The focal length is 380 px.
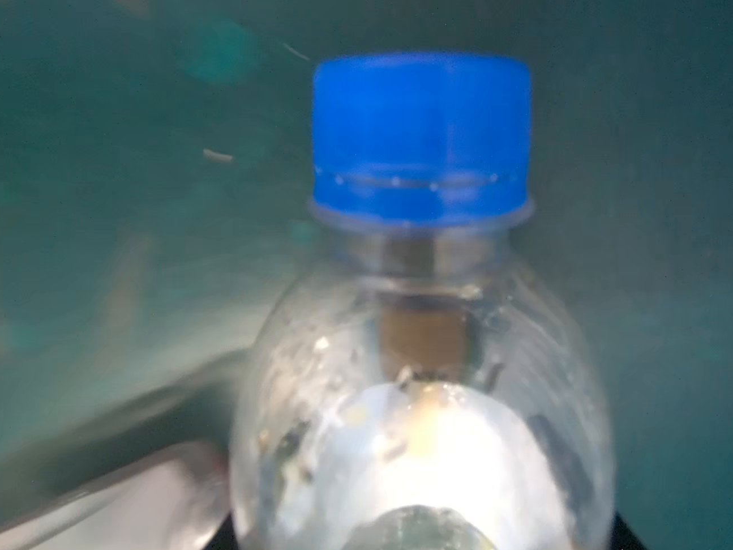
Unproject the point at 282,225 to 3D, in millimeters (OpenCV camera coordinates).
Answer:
(-25, -15, 121)

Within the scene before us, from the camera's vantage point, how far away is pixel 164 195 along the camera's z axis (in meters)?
0.12

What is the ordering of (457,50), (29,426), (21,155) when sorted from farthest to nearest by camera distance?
1. (29,426)
2. (21,155)
3. (457,50)

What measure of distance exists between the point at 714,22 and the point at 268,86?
0.13 m

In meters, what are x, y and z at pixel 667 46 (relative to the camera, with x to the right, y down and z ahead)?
(0.084, -0.059, 0.091)

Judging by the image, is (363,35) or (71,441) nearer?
(363,35)

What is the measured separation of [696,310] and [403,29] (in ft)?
0.40

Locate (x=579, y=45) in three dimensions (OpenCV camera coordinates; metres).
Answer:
(0.060, -0.060, 0.094)

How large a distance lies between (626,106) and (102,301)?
0.568ft

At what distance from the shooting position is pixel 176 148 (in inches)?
4.62

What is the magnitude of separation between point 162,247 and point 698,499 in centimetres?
20.1

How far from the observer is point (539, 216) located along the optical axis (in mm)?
110

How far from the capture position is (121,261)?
0.13 m

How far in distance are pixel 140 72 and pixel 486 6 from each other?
101 mm

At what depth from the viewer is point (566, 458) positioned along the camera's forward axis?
0.409 feet

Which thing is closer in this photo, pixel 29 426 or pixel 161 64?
pixel 161 64

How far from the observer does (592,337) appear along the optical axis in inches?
4.74

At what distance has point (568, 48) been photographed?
9.5 centimetres

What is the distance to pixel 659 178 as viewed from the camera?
0.10 m

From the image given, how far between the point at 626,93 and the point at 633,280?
53 mm

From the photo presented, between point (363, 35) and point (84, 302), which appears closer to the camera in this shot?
point (363, 35)

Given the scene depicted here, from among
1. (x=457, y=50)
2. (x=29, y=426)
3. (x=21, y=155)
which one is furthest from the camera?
(x=29, y=426)

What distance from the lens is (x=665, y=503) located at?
0.450 feet
